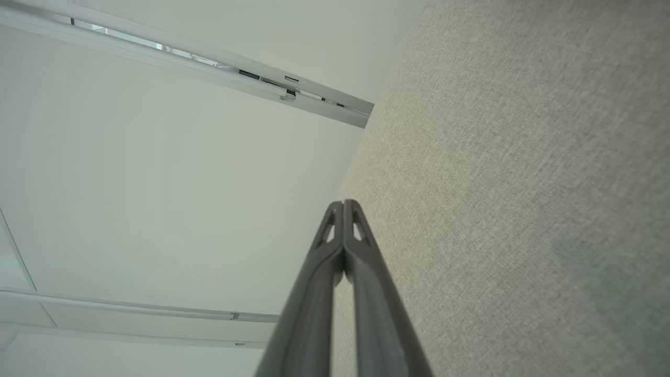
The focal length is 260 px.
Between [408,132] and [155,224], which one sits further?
[155,224]

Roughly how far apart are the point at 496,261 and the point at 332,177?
676 mm

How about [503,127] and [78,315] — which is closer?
[503,127]

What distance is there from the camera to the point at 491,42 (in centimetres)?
19.8

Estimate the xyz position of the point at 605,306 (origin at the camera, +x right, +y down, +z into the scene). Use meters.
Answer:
(0.118, 0.052, 0.105)

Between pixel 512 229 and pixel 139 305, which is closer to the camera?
pixel 512 229

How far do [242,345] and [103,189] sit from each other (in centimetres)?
80.4

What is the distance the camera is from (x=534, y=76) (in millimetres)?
157

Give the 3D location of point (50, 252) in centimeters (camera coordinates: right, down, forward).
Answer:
(-91.4, 21.2, 78.9)

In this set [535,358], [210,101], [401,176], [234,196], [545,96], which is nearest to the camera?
[535,358]

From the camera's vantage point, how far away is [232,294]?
1050 mm

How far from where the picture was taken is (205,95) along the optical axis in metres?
0.638

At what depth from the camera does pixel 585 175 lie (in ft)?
0.399

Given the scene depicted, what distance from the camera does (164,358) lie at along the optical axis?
3.204 ft

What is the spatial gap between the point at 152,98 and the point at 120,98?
0.240 feet

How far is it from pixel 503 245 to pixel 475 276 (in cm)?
2.8

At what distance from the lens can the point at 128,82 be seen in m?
0.593

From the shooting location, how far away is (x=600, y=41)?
0.412 feet

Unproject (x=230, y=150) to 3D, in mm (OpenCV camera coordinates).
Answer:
(-291, -102, 727)

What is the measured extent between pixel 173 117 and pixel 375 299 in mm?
750

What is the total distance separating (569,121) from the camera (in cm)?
13.3

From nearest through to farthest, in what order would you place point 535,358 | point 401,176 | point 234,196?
point 535,358 → point 401,176 → point 234,196

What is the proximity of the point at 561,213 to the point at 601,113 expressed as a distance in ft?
0.172
